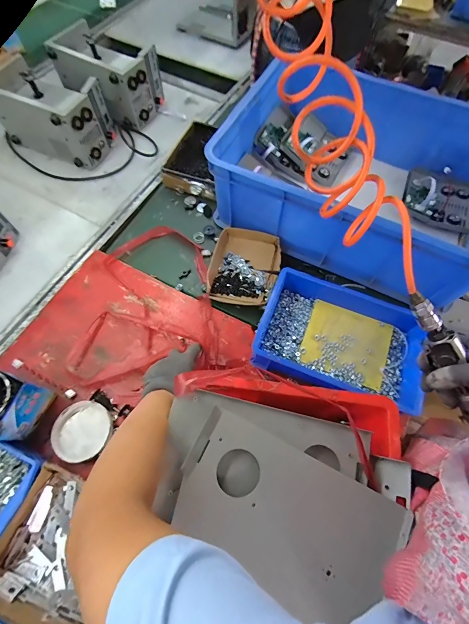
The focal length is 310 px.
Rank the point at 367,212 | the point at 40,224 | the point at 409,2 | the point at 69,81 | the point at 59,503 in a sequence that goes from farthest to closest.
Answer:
1. the point at 409,2
2. the point at 69,81
3. the point at 40,224
4. the point at 59,503
5. the point at 367,212

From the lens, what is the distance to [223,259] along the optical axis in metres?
0.71

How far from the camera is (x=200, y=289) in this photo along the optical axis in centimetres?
69.2

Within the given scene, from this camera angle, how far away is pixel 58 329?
644 mm

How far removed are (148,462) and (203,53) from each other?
1.28m

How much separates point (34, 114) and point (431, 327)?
958 millimetres

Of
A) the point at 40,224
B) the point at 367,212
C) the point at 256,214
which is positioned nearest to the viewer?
the point at 367,212

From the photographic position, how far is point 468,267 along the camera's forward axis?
0.54 m

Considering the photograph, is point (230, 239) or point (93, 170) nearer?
point (230, 239)

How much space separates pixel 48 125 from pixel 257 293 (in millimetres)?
664

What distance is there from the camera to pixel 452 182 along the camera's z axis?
774mm

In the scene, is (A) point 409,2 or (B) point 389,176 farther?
(A) point 409,2

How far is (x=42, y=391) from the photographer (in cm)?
54.4

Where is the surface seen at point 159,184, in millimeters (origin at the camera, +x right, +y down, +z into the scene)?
(-201, -340, 821)

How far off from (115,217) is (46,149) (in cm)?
30.4

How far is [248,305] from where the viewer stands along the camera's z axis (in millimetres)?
666

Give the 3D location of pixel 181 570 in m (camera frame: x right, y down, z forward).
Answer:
(-0.032, 0.154, 0.182)

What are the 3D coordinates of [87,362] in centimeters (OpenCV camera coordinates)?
(-29.7, 10.3, 61.9)

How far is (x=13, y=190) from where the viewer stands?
32.11 inches

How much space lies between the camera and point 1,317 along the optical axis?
0.66 metres

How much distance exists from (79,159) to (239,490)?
87.2cm

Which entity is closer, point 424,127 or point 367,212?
point 367,212

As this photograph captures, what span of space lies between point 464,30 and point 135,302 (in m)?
1.57
